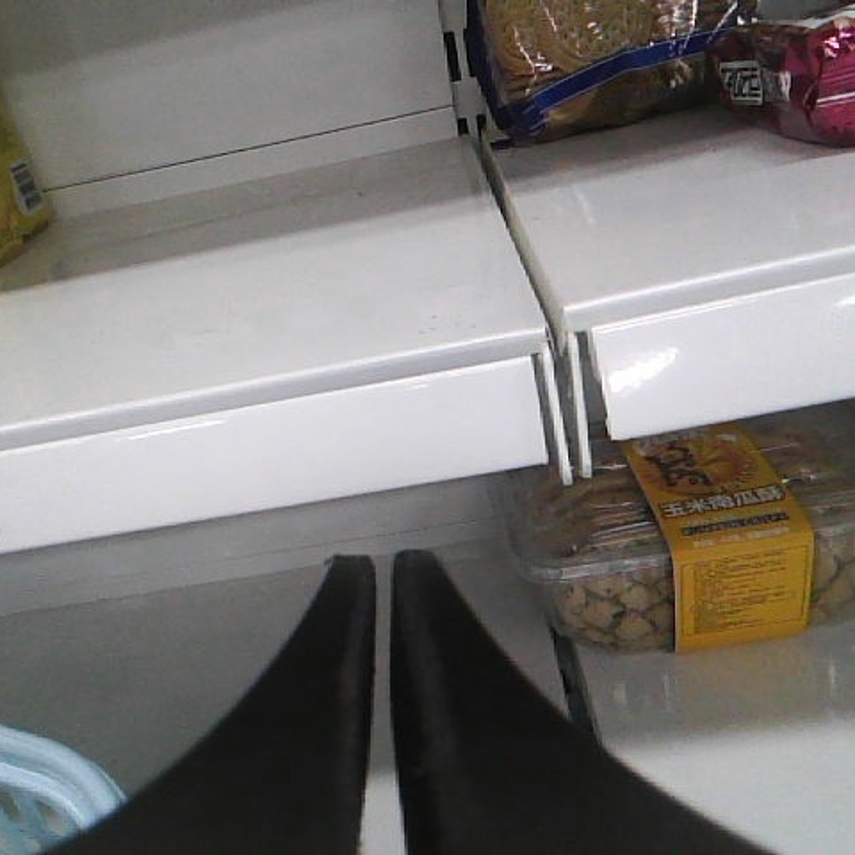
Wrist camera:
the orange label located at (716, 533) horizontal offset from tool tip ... right 0.183m
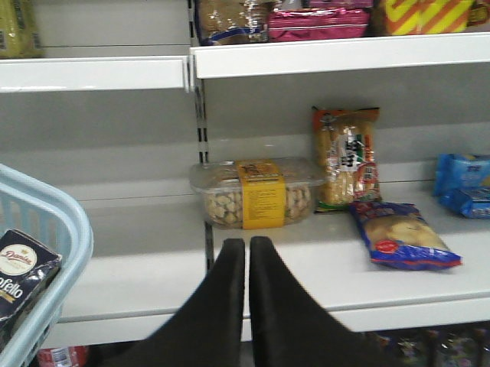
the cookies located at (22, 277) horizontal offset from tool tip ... left 0.146m
